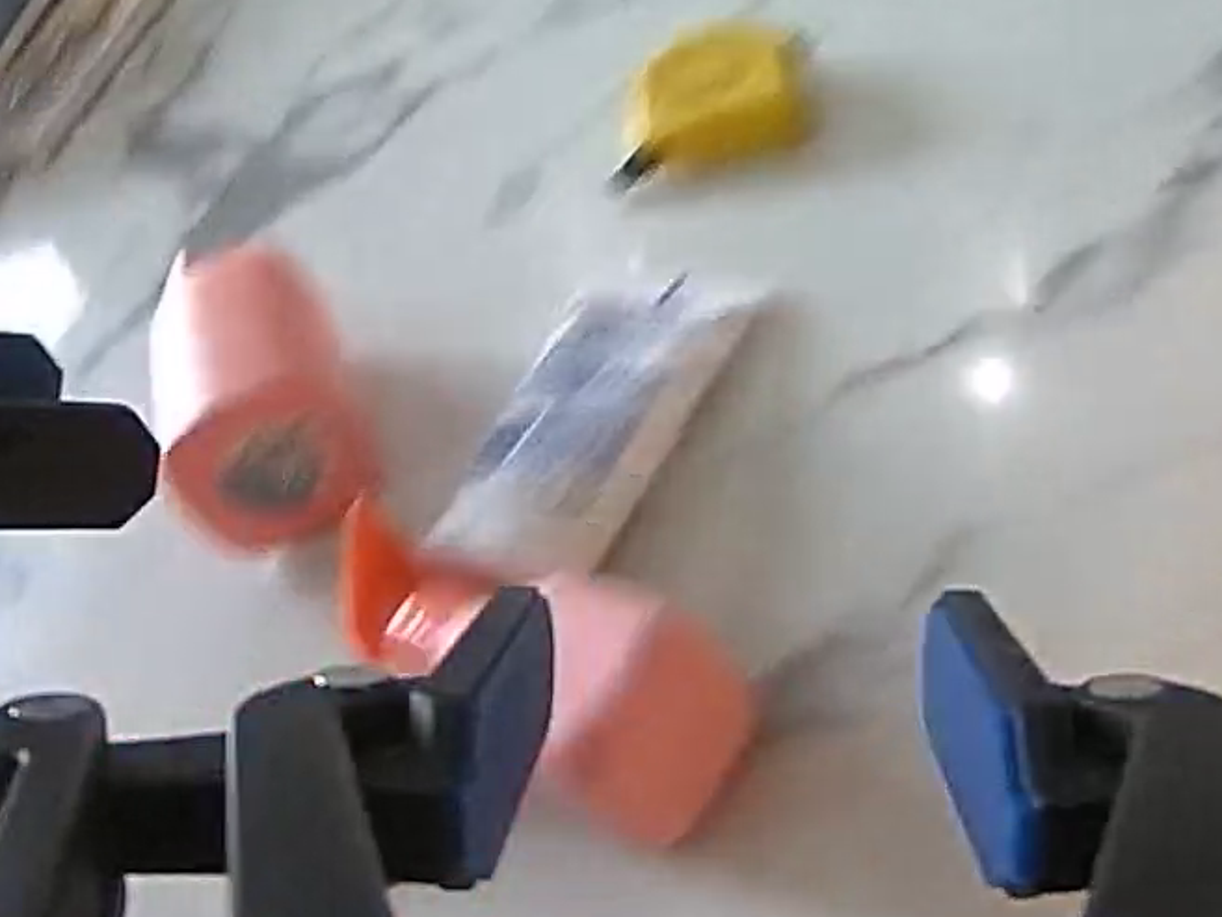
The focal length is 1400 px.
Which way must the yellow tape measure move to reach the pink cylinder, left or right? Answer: Left
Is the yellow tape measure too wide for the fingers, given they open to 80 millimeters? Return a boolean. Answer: False
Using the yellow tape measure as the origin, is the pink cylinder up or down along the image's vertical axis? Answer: Down
